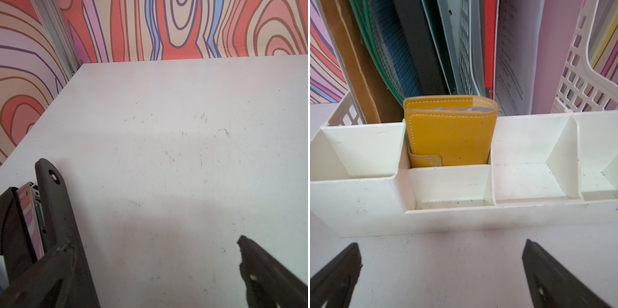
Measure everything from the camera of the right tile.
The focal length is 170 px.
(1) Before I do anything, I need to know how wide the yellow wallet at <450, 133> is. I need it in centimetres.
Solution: 7.0
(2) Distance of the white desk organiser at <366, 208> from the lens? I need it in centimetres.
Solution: 14.1
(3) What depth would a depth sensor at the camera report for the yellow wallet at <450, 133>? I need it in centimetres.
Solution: 14.1
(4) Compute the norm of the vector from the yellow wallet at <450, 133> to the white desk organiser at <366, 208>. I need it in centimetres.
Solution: 8.9
